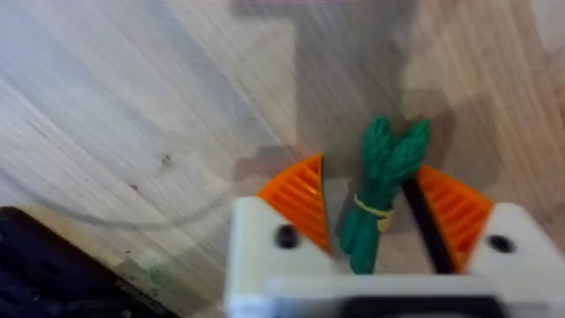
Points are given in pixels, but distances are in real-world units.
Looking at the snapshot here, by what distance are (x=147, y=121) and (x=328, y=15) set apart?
0.106m

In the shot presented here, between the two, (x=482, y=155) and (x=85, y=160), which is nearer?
(x=85, y=160)

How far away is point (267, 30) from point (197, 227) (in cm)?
12.6

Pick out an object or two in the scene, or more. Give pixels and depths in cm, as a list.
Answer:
- vegetable (380, 190): 17.8 cm

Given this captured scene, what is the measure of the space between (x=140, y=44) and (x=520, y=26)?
7.42 inches

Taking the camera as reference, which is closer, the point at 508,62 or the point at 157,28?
the point at 157,28

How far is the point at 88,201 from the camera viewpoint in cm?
19.0

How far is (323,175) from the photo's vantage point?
0.194 m

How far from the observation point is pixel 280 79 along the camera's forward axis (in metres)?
0.165

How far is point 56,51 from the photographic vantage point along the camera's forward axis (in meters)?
0.150

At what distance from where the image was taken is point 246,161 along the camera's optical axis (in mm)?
186

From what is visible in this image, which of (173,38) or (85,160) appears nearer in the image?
(173,38)

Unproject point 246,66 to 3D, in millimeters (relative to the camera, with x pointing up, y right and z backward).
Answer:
(48, -17, -161)

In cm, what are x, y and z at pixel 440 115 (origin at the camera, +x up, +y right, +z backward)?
(2.7, 9.1, -18.3)

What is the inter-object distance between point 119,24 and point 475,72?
0.593 feet

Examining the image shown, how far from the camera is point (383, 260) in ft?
0.771

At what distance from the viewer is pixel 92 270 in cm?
20.7
